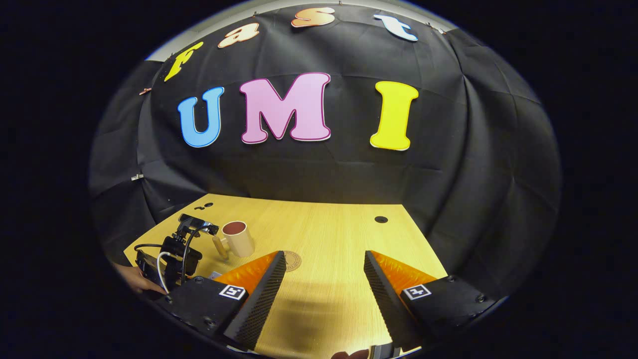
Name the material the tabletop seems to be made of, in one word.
Wood
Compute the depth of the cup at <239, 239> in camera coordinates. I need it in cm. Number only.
36.8
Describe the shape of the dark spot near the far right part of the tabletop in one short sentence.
The dark spot is round.
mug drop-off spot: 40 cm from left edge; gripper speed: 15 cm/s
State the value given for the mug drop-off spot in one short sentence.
The mug drop-off spot is given as 40 cm from the left edge.
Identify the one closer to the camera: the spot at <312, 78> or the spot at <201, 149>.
spot at <312, 78>
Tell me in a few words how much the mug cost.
Can't tell from the photo.
